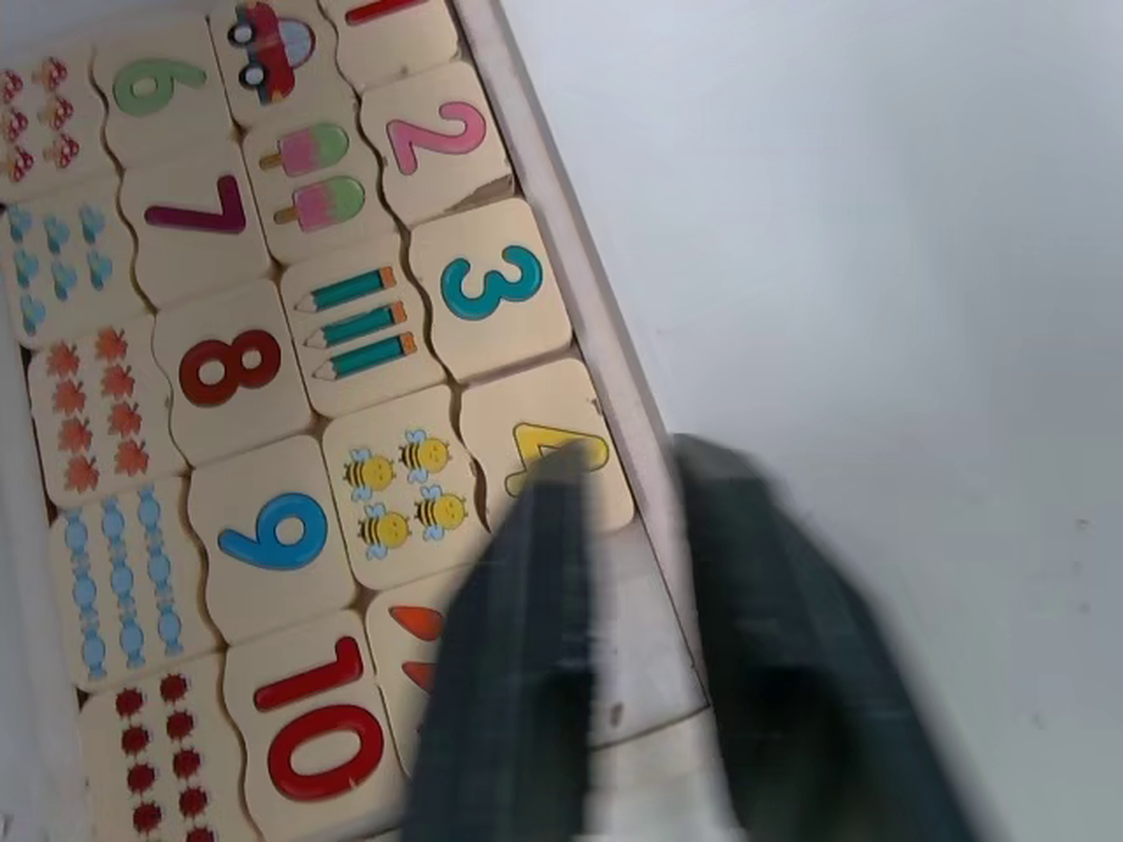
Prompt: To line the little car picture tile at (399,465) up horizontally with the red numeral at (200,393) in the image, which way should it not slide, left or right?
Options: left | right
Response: right

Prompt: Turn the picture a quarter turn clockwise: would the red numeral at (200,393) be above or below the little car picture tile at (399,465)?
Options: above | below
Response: above

